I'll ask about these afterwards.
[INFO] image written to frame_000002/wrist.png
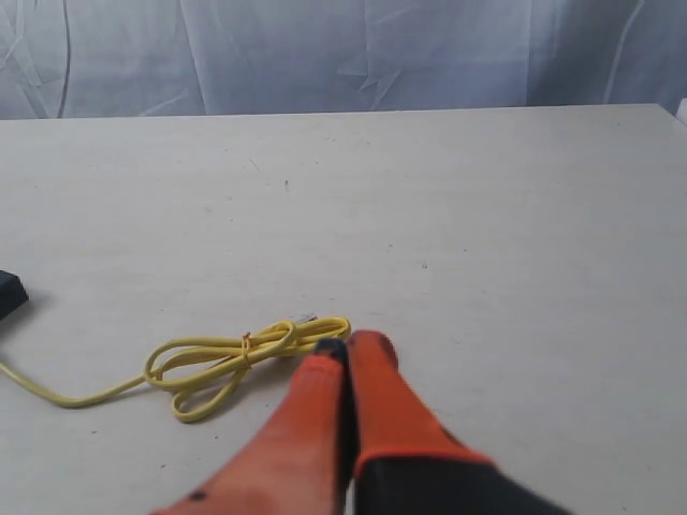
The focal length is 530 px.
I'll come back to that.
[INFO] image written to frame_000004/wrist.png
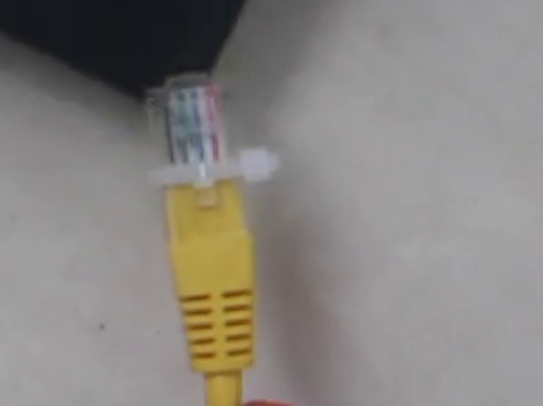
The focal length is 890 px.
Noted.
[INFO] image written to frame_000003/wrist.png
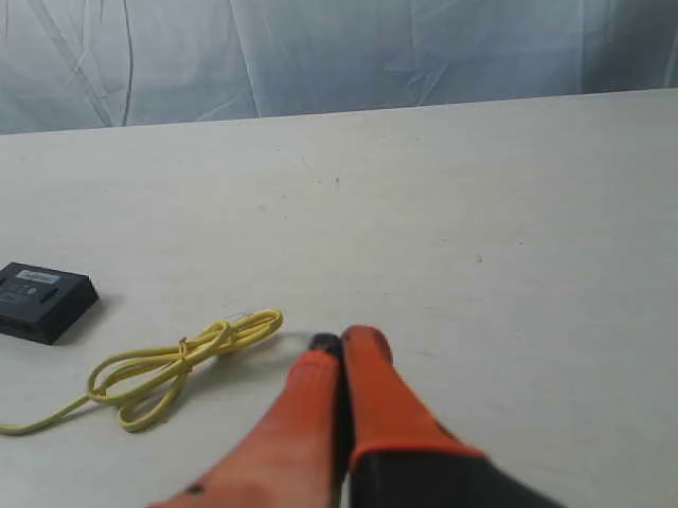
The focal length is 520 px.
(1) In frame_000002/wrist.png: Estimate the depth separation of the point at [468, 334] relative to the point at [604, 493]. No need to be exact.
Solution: Around 9 centimetres
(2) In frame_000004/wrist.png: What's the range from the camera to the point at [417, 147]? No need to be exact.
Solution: Around 16 centimetres
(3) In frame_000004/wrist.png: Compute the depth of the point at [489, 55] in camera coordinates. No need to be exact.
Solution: Around 15 centimetres
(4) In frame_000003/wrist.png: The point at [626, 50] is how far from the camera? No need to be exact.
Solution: Around 69 centimetres
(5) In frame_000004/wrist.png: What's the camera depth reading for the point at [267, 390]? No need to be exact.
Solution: Around 16 centimetres
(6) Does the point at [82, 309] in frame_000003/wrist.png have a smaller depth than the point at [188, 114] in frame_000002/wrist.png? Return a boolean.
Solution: True
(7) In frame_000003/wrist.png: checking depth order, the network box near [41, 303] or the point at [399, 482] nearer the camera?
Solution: The point at [399, 482]
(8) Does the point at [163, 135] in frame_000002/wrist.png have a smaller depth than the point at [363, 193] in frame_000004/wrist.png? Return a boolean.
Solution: False
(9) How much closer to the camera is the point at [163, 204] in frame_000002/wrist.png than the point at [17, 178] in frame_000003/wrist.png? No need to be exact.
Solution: 12 centimetres
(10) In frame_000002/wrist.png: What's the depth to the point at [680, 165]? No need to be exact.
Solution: Around 52 centimetres
